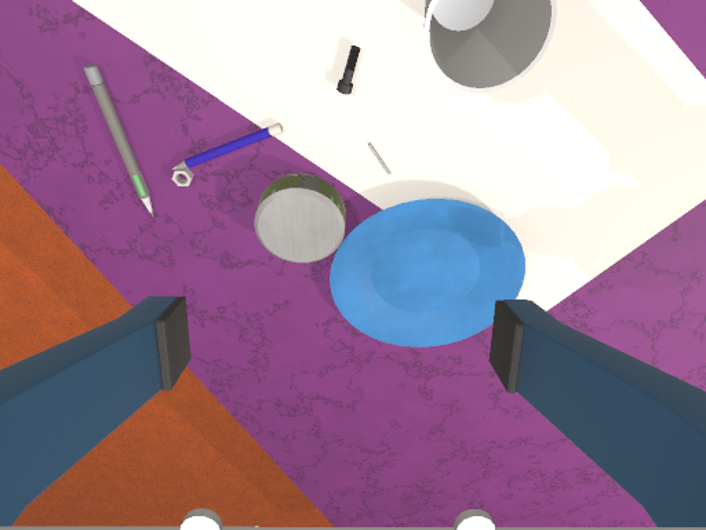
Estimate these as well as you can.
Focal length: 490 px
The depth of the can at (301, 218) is 17.7 inches.
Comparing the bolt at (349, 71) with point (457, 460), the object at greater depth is point (457, 460).
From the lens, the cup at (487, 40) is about 13.8 inches away.
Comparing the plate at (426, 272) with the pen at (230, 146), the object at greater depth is the plate.
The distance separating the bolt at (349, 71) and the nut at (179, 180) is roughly 7.5 inches.
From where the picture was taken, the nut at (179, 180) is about 18.1 inches away.
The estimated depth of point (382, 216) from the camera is 18.4 inches.
